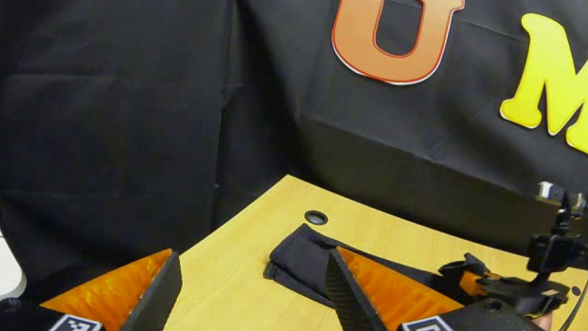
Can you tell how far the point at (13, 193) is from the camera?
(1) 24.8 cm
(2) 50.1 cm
2
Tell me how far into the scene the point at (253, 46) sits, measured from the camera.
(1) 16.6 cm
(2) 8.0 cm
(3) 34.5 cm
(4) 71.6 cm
4
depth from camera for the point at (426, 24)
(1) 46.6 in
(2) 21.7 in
2
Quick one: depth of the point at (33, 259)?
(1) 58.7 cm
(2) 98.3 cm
1
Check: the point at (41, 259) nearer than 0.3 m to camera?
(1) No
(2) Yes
1
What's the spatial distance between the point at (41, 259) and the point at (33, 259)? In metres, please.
0.026 m.
